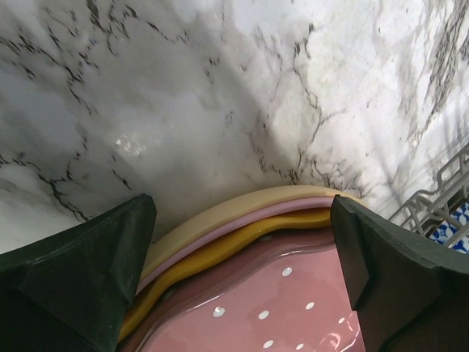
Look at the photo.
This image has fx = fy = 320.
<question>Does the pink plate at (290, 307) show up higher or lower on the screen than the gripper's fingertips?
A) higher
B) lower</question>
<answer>B</answer>
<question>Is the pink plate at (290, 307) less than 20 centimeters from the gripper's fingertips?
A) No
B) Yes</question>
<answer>B</answer>
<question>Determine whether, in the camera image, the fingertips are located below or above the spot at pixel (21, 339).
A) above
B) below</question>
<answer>A</answer>
